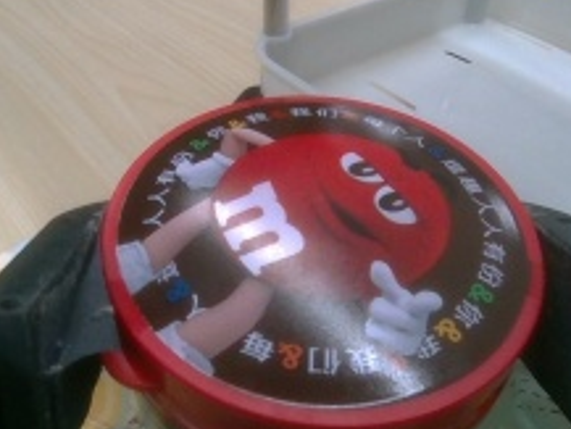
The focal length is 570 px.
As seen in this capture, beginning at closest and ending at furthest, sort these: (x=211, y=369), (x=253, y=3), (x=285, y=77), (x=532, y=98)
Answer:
(x=211, y=369) < (x=285, y=77) < (x=532, y=98) < (x=253, y=3)

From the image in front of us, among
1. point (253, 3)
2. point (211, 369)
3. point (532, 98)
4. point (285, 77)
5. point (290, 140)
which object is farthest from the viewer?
point (253, 3)

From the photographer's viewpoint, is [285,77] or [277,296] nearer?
[277,296]

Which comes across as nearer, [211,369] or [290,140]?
[211,369]

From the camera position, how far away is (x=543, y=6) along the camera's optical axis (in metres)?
0.365

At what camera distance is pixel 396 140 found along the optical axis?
0.314ft

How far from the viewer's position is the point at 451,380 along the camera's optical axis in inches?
2.62

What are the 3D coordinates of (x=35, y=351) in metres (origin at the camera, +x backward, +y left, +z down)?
(-0.063, 0.028, 0.015)

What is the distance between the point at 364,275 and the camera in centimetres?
7.6

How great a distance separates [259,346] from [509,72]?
0.325 metres

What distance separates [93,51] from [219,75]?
0.339ft

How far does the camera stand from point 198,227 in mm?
80

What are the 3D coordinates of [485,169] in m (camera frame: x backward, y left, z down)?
(-0.093, -0.032, -0.007)

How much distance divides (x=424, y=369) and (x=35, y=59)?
42.1 centimetres

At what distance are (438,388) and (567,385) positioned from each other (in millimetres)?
28

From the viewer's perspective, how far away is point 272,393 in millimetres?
64

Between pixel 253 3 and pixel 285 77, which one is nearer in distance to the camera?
pixel 285 77

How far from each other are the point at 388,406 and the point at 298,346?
0.012 meters

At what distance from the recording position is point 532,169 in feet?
0.937

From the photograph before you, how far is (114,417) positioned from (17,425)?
153mm

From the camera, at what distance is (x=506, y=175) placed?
282 mm

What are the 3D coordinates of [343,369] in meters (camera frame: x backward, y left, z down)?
(-0.066, -0.006, 0.018)

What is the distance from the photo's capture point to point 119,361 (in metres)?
0.073
